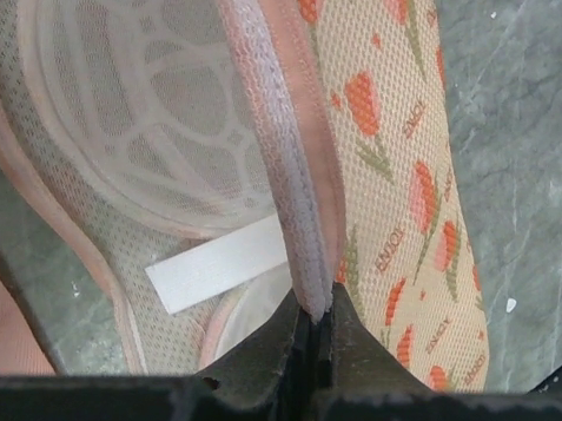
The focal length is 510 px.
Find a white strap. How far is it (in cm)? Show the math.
Pixel: (229, 261)
Endpoints: (210, 240), (230, 289)
Apparent size = √((230 − 210)² + (289 − 240)²) = 53 px
Actual size ≈ 2.4 cm
Depth = focal length × actual size ÷ apparent size = 510 × 2.4 ÷ 53 = 23.1 cm
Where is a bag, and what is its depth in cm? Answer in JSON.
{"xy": [197, 91], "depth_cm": 19.8}
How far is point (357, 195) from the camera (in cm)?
17.9
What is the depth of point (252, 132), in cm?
21.4
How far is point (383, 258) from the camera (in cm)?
19.6
